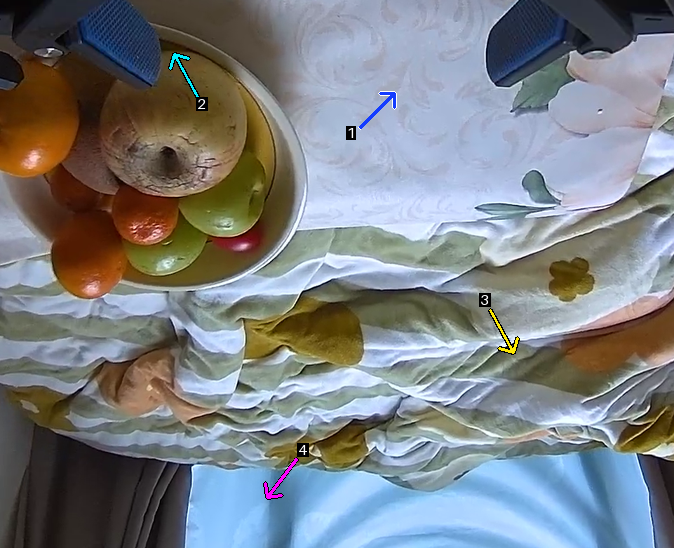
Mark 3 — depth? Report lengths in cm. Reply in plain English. Roughly 80.2 centimeters.
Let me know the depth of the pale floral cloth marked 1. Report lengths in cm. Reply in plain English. Approximately 27.7 centimeters.
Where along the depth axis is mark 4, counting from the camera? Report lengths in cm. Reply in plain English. I'd say 139.7 centimeters.
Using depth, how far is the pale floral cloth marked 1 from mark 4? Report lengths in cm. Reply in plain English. Approximately 136.3 centimeters.
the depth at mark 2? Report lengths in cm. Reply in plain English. The depth is 21.2 centimeters.
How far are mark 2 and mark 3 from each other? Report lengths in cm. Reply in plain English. About 72.5 centimeters apart.
